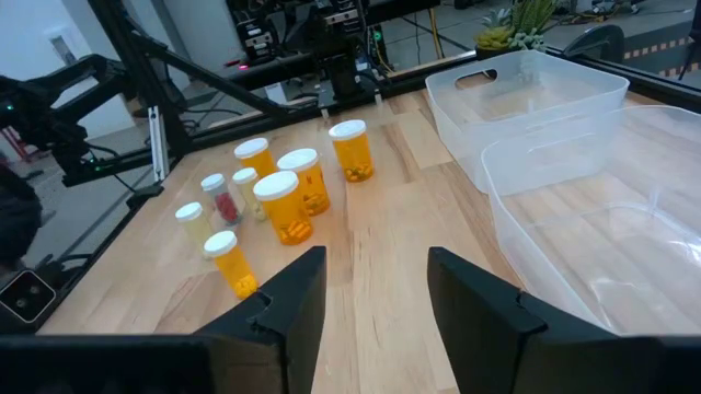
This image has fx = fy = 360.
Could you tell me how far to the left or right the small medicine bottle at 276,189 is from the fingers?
left by 7.9 centimetres
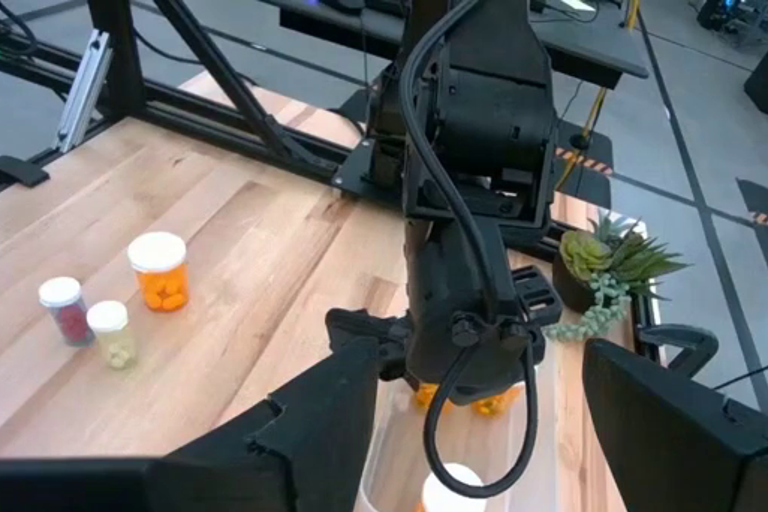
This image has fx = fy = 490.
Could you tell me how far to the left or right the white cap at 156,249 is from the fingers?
left by 26.2 centimetres
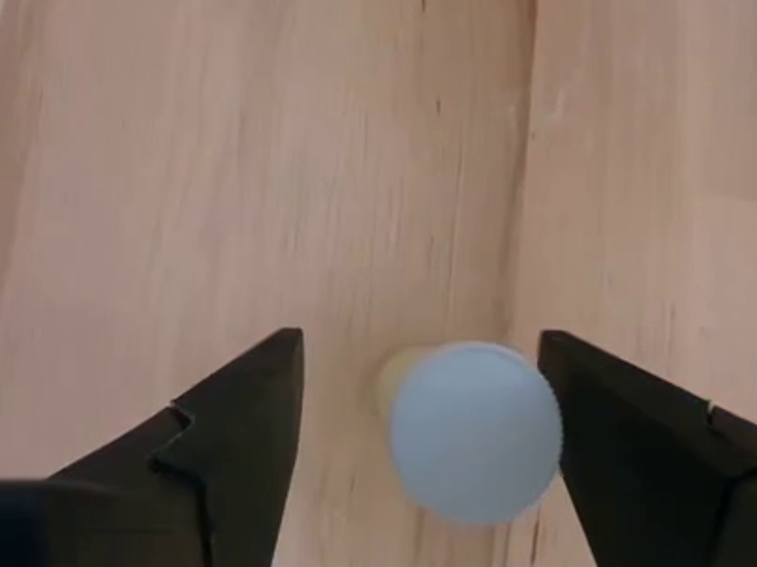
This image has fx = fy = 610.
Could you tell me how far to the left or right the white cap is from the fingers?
right by 0.4 centimetres
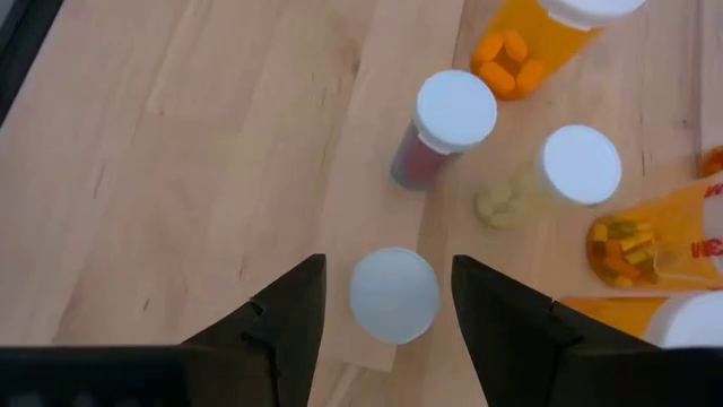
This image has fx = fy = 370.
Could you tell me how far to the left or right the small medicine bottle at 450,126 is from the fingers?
right by 1.8 centimetres
